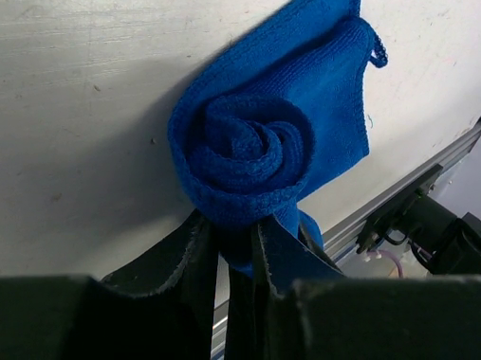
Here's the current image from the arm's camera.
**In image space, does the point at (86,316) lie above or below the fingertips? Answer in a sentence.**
The point at (86,316) appears below the fingertips in the photo.

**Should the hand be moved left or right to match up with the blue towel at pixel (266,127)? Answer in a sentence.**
To bring the tool in line with the blue towel at pixel (266,127), nudge it right.

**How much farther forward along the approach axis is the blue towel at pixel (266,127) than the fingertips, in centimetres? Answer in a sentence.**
Along where the gripper points, the separation between its tips and the blue towel at pixel (266,127) is 1.1 cm.

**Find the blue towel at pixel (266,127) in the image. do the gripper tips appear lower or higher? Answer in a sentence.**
The gripper tips are lower in the image.

